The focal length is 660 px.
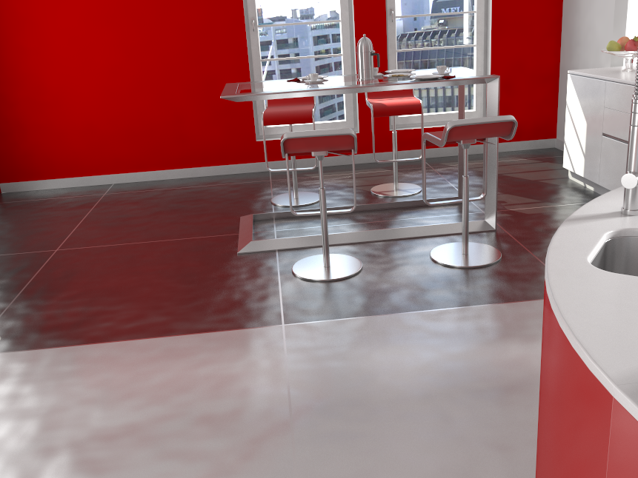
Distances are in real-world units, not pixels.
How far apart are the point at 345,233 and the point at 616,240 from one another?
9.01 ft

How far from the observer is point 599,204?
1816 millimetres

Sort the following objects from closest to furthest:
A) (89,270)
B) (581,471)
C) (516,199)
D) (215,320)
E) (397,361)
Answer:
1. (581,471)
2. (397,361)
3. (215,320)
4. (89,270)
5. (516,199)

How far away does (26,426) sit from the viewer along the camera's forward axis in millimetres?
2531

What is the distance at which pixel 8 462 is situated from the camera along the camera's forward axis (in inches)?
91.8

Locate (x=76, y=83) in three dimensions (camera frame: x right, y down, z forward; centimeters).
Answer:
(-221, -142, 599)

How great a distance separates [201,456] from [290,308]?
1.19m

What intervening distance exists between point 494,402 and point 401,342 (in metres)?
0.58

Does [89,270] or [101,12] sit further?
[101,12]

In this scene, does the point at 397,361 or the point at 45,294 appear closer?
the point at 397,361

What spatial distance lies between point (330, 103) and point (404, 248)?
2.70 m

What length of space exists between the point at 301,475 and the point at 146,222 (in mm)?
3242

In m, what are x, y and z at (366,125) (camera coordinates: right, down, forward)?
(0.46, -1.10, 6.35)

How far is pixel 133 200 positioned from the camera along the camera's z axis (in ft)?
18.6

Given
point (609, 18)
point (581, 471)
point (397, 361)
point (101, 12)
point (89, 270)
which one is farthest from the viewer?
point (101, 12)

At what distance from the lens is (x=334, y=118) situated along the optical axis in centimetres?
643

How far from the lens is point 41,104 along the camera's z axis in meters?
6.02

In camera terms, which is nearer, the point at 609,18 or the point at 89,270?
the point at 89,270

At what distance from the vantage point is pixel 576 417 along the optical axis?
1.13 metres

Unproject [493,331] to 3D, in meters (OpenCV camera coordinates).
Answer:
(0.80, 0.42, 3.01)

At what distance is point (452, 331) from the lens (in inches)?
119

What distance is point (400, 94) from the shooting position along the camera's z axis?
533 centimetres

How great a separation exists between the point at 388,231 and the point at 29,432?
251cm
